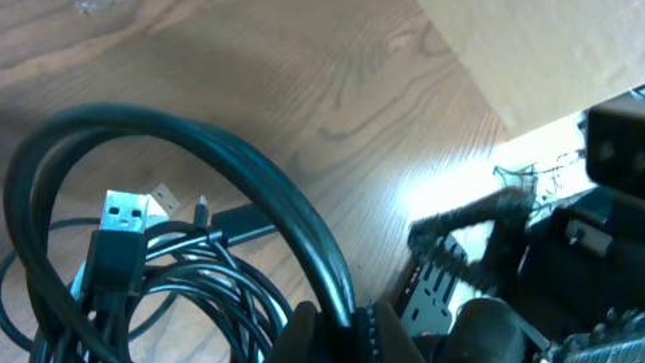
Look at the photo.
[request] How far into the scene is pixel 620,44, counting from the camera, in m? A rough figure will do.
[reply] I'd estimate 0.66 m.
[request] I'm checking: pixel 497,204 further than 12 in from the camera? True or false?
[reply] False.
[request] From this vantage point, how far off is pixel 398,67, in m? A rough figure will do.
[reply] 0.67 m, roughly.
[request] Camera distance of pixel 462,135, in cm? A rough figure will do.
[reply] Looks like 73 cm.
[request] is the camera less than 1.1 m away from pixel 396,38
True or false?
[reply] True.
